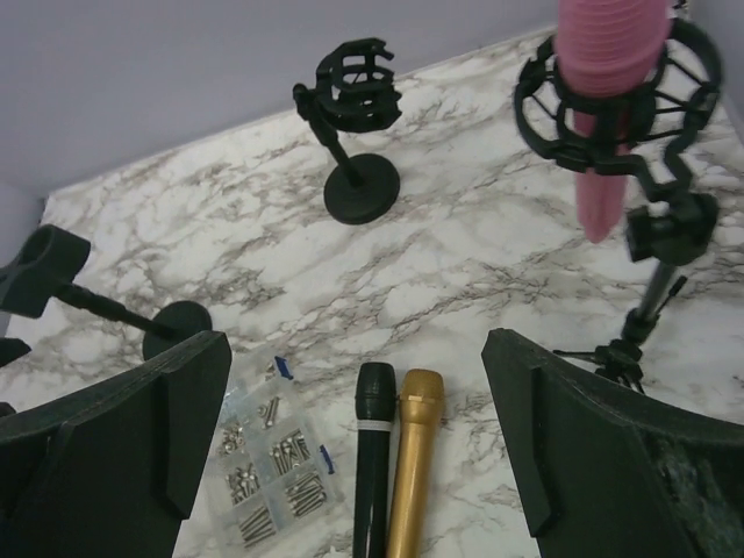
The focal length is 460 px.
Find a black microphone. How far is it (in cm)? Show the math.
Pixel: (376, 383)
Opposite edges: (357, 460), (388, 460)
Apparent span = 388 − 357 = 31 px
True span ≈ 3.2 cm
Distance from the camera = focal length × true span / apparent span = 460 × 3.2 / 31 = 47.5 cm
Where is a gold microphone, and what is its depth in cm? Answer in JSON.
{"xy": [422, 394], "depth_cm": 45.3}
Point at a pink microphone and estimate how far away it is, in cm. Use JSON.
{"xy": [608, 43], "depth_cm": 18.5}
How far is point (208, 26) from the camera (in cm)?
62.9
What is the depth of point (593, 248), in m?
0.50
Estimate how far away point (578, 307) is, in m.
0.48
